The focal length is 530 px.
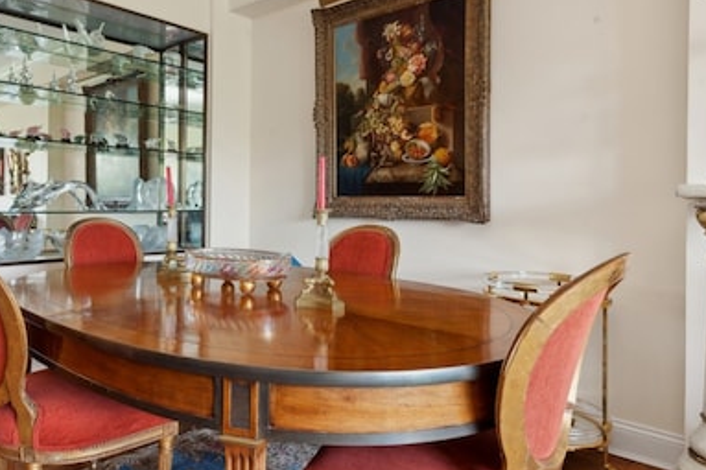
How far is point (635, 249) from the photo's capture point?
2.58m

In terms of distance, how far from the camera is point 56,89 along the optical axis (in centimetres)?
305

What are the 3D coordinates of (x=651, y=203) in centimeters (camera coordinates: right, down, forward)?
(126, -15, 252)

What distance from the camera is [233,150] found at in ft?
13.1

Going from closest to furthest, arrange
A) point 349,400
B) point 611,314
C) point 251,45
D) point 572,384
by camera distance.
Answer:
point 349,400 < point 572,384 < point 611,314 < point 251,45

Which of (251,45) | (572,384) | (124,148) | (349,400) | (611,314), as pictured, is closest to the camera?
(349,400)

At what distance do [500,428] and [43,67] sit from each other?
326 centimetres

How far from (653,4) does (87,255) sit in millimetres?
2818

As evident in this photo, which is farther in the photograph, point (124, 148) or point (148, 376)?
point (124, 148)

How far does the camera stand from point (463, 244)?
3.07 m

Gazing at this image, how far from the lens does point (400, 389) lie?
41.5 inches

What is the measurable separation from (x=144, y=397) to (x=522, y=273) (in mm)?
2042

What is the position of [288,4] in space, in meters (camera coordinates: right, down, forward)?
(-0.49, -1.71, 3.80)

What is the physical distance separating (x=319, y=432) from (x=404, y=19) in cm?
272

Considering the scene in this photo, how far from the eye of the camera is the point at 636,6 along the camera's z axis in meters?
2.53

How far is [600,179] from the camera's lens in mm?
2646

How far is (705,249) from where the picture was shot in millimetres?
2269

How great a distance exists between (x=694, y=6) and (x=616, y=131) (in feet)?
1.85

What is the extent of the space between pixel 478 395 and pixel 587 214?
1827 mm

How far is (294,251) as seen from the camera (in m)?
3.84

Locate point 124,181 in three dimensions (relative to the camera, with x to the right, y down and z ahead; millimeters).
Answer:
(-1602, -373, 3465)

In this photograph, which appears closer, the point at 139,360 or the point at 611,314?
the point at 139,360
